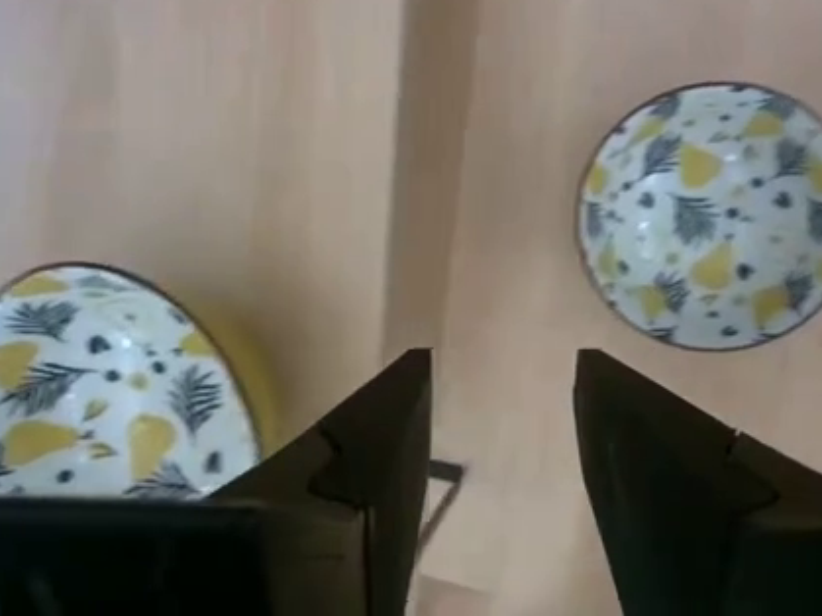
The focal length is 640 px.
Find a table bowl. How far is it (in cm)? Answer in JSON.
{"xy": [719, 214], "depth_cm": 33.2}
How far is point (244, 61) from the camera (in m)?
0.238
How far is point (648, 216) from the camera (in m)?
0.338
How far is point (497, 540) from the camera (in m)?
0.404
